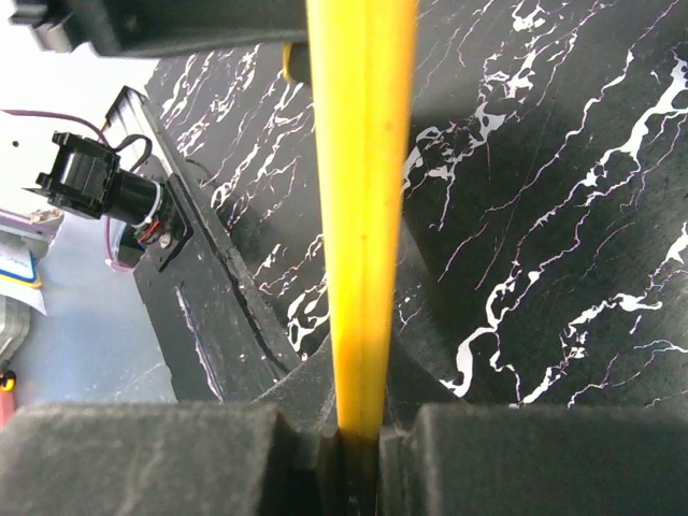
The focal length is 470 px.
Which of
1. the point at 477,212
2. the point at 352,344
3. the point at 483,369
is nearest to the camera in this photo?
the point at 352,344

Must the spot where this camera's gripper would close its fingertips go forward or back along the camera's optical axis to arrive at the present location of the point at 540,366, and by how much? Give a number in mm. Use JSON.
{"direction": "forward", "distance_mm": 120}

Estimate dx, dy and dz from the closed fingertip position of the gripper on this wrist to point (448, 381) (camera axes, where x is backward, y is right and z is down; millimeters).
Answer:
(-154, 69, 62)

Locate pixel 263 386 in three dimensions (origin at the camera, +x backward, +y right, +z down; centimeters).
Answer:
(-41.2, -7.0, 11.3)

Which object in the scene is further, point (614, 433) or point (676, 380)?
point (676, 380)

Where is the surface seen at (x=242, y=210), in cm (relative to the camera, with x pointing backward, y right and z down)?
(-50.6, -10.8, -5.1)

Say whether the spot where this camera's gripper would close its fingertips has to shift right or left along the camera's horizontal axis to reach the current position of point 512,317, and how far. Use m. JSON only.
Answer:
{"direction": "right", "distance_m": 0.106}

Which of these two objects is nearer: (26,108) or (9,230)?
(26,108)

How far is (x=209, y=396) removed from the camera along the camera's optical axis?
0.453 metres

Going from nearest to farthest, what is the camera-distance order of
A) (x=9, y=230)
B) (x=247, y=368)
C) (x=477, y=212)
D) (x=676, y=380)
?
(x=676, y=380), (x=477, y=212), (x=247, y=368), (x=9, y=230)

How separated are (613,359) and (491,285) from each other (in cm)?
8.5

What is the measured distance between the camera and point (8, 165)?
47.9cm

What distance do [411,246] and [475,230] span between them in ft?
0.174

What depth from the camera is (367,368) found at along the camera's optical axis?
0.218 feet

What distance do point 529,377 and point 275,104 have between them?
0.396 m

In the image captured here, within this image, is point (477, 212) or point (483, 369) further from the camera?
point (477, 212)

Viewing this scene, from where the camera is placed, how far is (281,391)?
85mm

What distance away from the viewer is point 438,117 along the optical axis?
0.371m

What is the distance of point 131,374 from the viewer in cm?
55.3

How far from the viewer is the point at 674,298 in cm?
23.5

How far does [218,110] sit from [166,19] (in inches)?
18.31

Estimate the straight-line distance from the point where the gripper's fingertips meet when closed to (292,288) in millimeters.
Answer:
277

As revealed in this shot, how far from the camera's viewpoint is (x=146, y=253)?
2.008 feet

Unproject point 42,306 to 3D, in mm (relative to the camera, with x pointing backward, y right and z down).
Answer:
(-780, -491, 80)

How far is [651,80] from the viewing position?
0.273 m

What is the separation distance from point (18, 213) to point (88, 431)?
39.12 inches

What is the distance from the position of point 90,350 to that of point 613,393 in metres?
0.629
